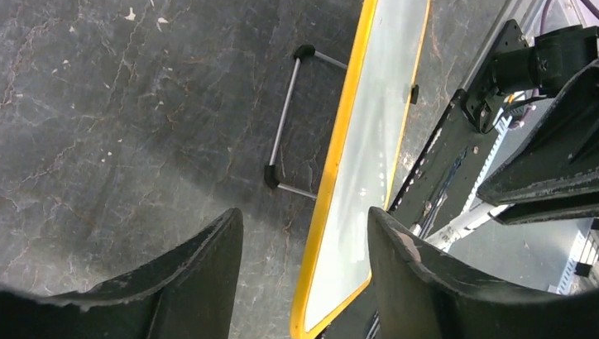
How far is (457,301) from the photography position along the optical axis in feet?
0.195

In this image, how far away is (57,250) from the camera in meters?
0.284

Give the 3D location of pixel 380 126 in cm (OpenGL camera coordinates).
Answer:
(5.5, 2.9, -24.1)

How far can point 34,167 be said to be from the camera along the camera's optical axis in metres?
0.275

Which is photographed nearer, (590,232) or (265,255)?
(265,255)

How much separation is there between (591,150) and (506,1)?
0.547m

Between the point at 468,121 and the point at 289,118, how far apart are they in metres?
0.305

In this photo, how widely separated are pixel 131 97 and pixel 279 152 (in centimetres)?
14.8

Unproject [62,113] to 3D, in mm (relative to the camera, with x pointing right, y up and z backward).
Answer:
(-186, 44, -283)

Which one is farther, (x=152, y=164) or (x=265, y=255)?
(x=265, y=255)

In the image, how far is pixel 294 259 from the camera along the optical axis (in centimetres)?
39.1

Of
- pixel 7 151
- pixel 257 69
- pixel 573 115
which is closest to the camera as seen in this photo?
pixel 573 115

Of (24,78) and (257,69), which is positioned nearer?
(24,78)

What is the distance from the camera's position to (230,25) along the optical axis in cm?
34.7

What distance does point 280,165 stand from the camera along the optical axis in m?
0.379

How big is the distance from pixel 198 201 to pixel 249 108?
10.3cm

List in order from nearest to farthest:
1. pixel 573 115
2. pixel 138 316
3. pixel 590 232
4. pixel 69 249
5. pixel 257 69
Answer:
pixel 138 316 < pixel 573 115 < pixel 69 249 < pixel 257 69 < pixel 590 232

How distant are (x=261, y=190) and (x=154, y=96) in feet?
0.439

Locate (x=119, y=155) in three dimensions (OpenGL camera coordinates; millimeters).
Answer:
(-151, 12, -304)

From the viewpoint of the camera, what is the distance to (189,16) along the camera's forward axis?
12.93 inches

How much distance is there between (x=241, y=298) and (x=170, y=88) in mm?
214

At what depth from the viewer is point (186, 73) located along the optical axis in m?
0.328

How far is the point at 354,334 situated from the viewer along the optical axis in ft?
1.425
